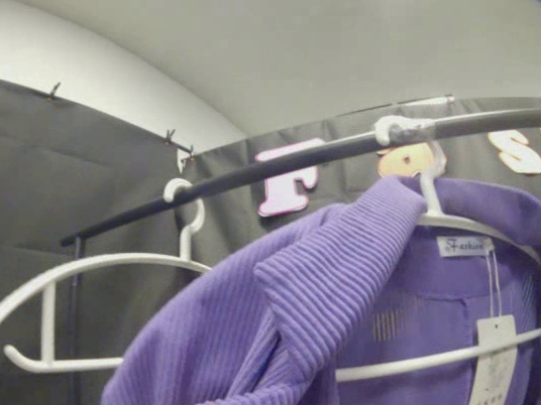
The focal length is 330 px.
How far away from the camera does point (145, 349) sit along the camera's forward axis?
121mm

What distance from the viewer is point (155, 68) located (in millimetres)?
2242

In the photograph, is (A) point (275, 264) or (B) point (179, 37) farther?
(B) point (179, 37)

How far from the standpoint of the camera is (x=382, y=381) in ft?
0.517

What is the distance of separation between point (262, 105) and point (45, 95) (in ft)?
6.849

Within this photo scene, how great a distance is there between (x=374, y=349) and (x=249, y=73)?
2676 mm

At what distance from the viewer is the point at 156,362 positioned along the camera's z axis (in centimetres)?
11.9

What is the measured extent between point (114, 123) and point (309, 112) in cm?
209.9

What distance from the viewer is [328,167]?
1134 millimetres

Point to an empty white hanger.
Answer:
(55, 306)

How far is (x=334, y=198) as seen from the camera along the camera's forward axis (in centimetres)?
105.5

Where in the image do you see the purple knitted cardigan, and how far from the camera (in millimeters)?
(277, 346), 108 millimeters

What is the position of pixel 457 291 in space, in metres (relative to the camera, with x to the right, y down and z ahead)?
(0.139, 0.061, 0.198)

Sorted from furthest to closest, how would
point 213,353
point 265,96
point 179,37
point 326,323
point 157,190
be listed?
point 265,96 > point 179,37 > point 157,190 > point 213,353 > point 326,323

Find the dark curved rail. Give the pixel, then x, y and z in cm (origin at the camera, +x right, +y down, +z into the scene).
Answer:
(256, 167), at (-1.1, -3.6, 29.4)

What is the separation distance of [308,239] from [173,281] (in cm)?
105.8

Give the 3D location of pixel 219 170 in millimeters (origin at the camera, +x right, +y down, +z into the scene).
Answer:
(-206, -153, 1332)

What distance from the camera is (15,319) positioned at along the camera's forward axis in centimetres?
58.9

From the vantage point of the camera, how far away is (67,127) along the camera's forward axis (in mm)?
1022

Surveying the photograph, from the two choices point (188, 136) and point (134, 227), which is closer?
point (134, 227)
